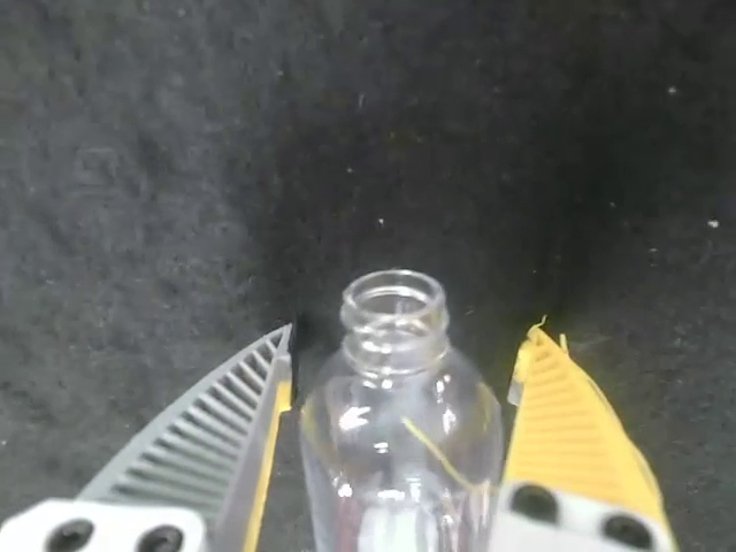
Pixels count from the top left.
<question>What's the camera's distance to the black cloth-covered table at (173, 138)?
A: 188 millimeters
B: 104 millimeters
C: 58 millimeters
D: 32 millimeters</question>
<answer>B</answer>
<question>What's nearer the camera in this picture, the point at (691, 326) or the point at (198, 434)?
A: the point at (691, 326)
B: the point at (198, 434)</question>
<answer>B</answer>
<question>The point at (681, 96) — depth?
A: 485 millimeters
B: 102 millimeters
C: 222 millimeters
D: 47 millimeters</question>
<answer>B</answer>
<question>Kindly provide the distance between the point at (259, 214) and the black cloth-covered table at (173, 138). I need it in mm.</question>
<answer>22 millimeters</answer>
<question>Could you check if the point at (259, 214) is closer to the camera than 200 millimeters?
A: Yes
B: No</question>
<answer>A</answer>
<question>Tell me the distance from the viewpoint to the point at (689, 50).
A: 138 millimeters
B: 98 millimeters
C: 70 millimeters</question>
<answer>B</answer>
